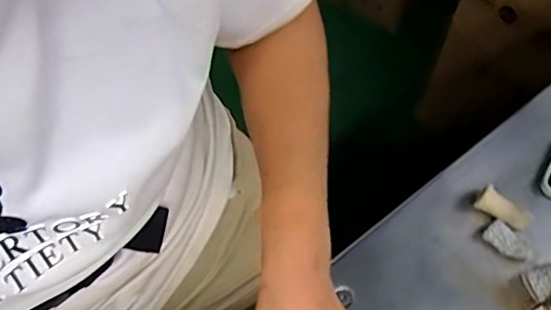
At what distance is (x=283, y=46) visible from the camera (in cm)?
35.3

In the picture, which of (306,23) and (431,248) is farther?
(431,248)

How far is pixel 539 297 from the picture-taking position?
436 millimetres

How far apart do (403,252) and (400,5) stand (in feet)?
3.822

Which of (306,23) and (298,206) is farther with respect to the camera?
(306,23)

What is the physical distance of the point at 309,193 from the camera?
0.323 meters

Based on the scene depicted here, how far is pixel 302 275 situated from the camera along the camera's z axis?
30.1 centimetres

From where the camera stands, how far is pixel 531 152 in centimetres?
52.3

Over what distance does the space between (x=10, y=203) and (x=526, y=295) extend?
0.404 m

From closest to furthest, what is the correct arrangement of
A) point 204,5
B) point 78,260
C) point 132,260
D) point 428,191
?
point 204,5 → point 78,260 → point 132,260 → point 428,191

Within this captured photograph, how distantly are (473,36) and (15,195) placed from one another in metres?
1.064

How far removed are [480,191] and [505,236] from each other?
53mm

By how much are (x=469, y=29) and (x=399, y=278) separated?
809 millimetres

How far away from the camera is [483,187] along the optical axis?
0.489 meters

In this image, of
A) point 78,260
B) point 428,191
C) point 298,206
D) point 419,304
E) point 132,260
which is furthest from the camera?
point 428,191

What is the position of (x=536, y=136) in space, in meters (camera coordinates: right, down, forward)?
(0.264, -0.019, 0.527)

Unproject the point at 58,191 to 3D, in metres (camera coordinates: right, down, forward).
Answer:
(-0.094, 0.016, 0.227)

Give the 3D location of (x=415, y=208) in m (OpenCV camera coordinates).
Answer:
(0.129, 0.049, 0.481)

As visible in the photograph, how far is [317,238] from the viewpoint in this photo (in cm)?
31.8

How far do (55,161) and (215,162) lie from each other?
21.1 cm

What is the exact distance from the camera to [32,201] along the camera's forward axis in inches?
8.64

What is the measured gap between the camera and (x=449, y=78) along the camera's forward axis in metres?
1.225

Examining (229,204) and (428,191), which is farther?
(428,191)
